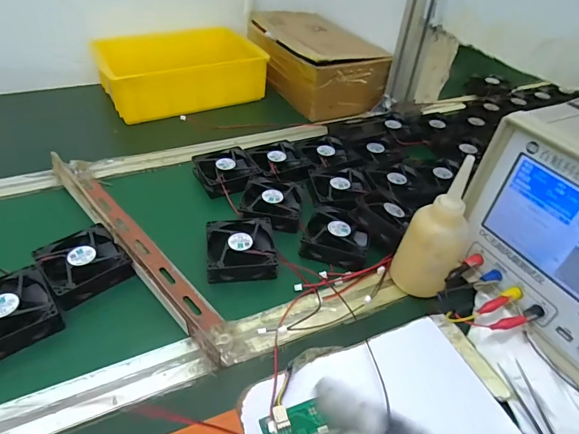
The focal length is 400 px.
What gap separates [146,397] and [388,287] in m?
0.275

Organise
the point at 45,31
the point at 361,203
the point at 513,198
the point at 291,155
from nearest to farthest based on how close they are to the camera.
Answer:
the point at 513,198 → the point at 361,203 → the point at 291,155 → the point at 45,31

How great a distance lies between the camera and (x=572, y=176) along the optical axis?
33.7 centimetres

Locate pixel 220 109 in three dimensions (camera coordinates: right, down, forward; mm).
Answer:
(-132, -205, 755)

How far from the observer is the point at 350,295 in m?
0.444

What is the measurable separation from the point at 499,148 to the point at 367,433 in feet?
1.010

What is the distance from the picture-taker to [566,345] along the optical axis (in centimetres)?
37.6

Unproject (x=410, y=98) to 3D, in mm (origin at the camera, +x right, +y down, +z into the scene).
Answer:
(224, -220, 746)

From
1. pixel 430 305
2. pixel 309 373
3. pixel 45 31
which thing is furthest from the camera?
pixel 45 31

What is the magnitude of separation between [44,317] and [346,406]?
31.7 cm

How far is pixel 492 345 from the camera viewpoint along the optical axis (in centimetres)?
39.1

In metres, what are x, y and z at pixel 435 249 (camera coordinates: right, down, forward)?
(0.146, 0.033, 0.404)

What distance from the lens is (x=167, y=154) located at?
629 mm

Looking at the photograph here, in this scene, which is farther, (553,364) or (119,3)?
(119,3)

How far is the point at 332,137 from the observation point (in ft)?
2.186

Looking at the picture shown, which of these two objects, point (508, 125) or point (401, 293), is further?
point (401, 293)

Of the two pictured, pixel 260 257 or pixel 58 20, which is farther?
pixel 58 20

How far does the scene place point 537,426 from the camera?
1.120ft

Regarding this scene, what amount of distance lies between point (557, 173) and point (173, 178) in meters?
0.471

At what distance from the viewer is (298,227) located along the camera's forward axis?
52.3cm

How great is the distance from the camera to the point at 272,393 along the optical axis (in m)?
0.333

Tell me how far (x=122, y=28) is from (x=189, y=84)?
1.376ft

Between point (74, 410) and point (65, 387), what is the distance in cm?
2.4
